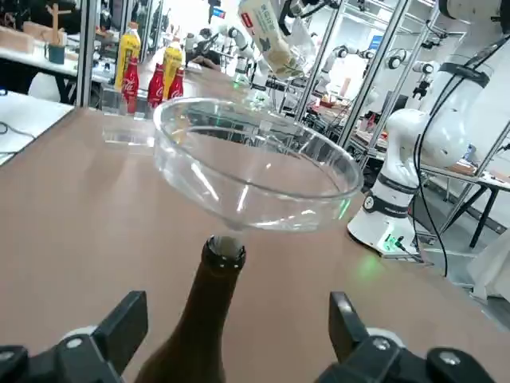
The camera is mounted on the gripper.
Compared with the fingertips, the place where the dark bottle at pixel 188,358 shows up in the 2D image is lower.
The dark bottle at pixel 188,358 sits 0.115m from the gripper's fingertips.
